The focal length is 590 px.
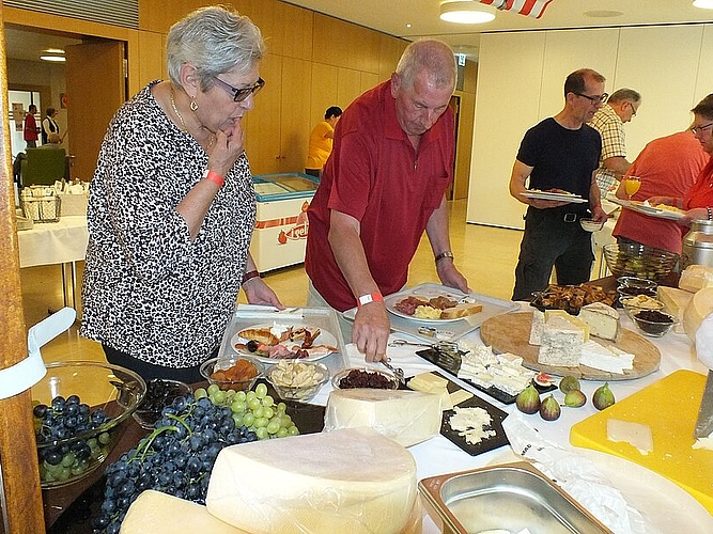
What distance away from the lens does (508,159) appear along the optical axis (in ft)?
32.3

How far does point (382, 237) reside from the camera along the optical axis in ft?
7.59

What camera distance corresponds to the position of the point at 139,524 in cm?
59

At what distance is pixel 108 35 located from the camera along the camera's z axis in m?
5.72

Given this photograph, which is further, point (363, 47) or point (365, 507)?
point (363, 47)

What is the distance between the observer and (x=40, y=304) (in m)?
4.79

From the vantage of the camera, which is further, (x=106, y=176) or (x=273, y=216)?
(x=273, y=216)

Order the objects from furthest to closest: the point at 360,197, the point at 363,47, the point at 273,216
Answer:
the point at 363,47 → the point at 273,216 → the point at 360,197

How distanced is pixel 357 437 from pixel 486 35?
9941 millimetres

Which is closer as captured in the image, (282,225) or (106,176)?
(106,176)

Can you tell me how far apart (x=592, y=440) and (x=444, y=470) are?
32cm

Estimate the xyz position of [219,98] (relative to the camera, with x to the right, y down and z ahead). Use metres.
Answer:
(-0.36, -0.44, 1.53)

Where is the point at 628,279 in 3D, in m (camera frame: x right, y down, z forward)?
(1.15, 0.05, 2.58)

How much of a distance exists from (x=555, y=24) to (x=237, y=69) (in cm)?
850

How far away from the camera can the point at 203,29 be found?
1.45 m

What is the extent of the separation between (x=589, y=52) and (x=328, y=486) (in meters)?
9.68

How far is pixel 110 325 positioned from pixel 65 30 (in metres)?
4.79

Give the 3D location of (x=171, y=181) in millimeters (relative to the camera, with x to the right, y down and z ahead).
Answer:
(-488, -227, 1537)

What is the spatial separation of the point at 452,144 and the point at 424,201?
247 mm

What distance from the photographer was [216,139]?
1642mm

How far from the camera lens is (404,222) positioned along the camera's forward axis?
2.33 metres

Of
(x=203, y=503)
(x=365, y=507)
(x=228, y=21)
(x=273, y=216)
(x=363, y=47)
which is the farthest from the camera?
(x=363, y=47)

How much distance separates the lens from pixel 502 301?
2153 millimetres
